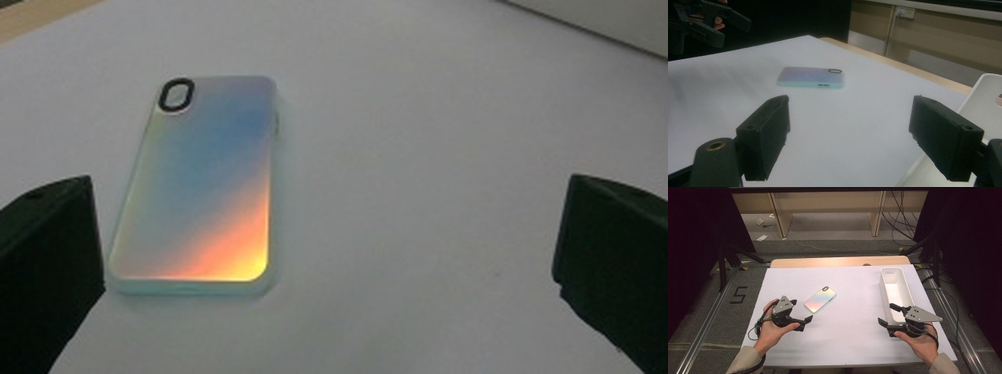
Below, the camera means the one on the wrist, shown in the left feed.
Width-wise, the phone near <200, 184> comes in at 7.4 cm.
